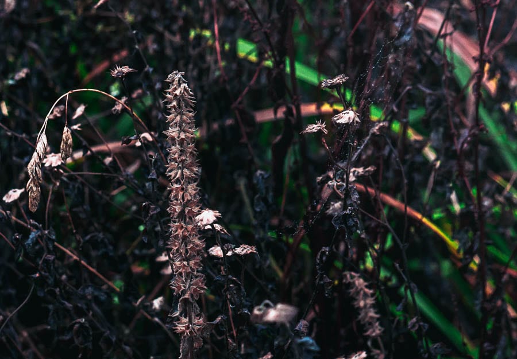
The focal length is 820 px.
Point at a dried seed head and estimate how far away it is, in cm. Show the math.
Position in the image: (33, 194)
Edge pixels: (33, 179), (34, 211)
Size in the image = sqrt((34 - 33)^2 + (211 - 179)^2) = 32 px
Physical size ≈ 1.8 cm
Depth = focal length * physical size / size in the image = 820 * 1.8 / 32 = 46.1 cm
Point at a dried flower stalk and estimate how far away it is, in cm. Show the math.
Position in the image: (184, 215)
Edge pixels: (175, 71), (189, 358)
Size in the image = sqrt((189 - 175)^2 + (358 - 71)^2) = 287 px
Physical size ≈ 15.9 cm
Depth = focal length * physical size / size in the image = 820 * 15.9 / 287 = 45.4 cm
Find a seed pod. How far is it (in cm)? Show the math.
Position in the image: (66, 143)
Edge pixels: (65, 160), (66, 126)
Size in the image = sqrt((66 - 65)^2 + (160 - 126)^2) = 34 px
Physical size ≈ 1.9 cm
Depth = focal length * physical size / size in the image = 820 * 1.9 / 34 = 45.8 cm
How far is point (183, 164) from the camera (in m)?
0.448
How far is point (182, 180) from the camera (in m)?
0.447
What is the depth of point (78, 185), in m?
0.598
